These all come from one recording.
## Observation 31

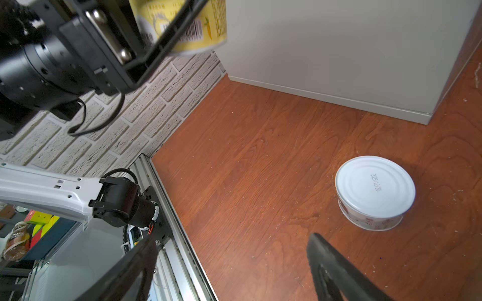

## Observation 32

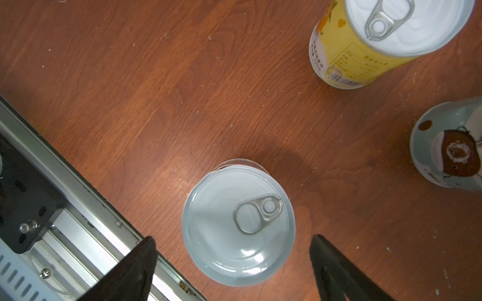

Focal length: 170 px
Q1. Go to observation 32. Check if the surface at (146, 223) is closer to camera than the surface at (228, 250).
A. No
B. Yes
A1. A.

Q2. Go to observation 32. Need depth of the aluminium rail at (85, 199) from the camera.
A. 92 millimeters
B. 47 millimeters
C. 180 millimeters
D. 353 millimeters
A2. C.

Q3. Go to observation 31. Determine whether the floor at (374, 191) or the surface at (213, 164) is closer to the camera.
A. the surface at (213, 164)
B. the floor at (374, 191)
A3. B.

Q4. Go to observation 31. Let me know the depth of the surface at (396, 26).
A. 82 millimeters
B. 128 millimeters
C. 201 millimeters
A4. C.

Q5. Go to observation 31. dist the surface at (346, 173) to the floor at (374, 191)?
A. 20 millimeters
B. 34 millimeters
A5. B.

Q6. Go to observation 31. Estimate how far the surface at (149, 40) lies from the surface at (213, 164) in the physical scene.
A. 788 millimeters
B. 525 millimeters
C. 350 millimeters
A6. C.

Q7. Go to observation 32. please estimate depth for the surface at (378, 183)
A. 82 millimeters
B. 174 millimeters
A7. B.

